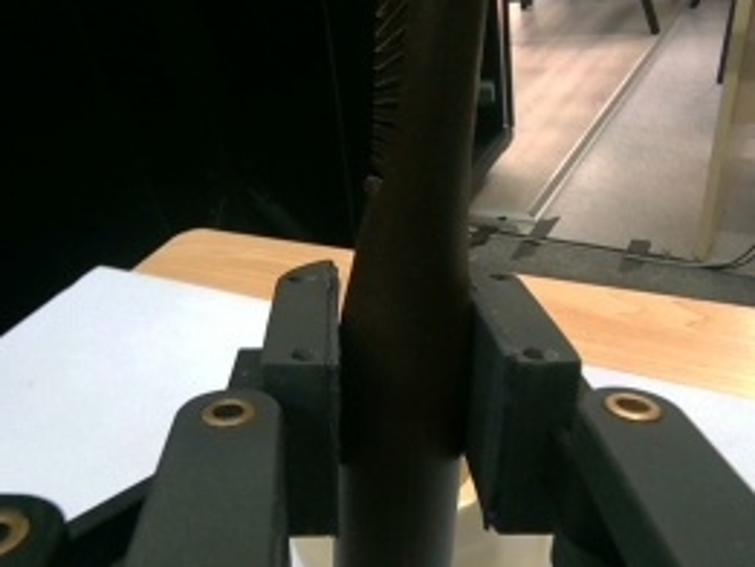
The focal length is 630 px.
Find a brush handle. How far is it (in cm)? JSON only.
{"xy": [406, 293], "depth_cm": 8.6}
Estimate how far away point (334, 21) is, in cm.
120.0
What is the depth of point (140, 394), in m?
0.400
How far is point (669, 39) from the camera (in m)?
2.629
